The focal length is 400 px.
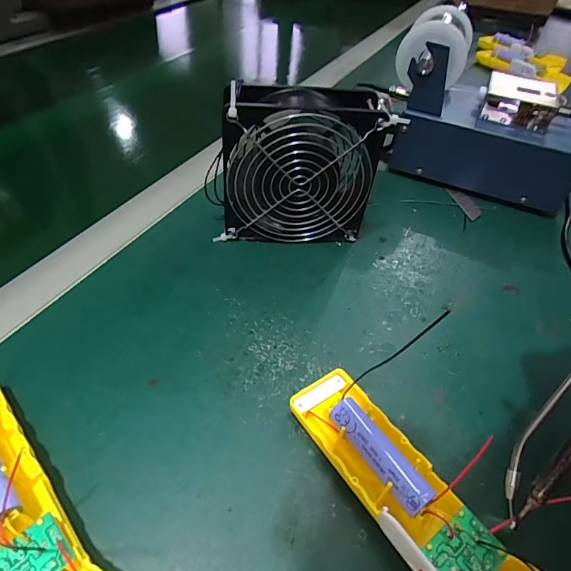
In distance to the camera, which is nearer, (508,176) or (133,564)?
(133,564)

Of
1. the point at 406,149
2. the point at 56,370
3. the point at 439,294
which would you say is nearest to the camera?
the point at 56,370

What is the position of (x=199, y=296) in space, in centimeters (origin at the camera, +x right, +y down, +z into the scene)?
(-6.8, 0.9, 31.6)

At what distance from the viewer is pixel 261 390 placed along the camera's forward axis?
26.6 cm

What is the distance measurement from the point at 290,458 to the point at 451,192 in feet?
1.094

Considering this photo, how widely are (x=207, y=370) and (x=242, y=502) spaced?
0.086 metres

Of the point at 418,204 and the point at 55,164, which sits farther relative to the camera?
the point at 55,164

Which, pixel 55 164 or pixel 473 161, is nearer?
pixel 473 161

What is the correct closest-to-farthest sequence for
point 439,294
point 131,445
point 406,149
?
1. point 131,445
2. point 439,294
3. point 406,149

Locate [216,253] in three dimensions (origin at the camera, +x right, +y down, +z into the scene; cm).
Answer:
(-6.0, -2.8, 34.8)

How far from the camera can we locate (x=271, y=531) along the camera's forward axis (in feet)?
0.698

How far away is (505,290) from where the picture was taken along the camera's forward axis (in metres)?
0.345

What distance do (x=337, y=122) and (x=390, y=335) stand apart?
0.524ft

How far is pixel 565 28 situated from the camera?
83.4 centimetres

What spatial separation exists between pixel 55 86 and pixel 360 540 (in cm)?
83.2

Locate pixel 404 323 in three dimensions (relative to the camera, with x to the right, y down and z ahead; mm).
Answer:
(93, 30, 314)

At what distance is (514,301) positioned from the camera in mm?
334

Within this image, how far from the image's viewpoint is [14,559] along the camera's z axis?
0.174 m

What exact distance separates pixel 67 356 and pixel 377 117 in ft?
0.883

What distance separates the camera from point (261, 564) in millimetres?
202

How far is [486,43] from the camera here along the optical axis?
2.340ft

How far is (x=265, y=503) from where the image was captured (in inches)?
8.73

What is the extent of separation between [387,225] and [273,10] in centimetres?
99.8
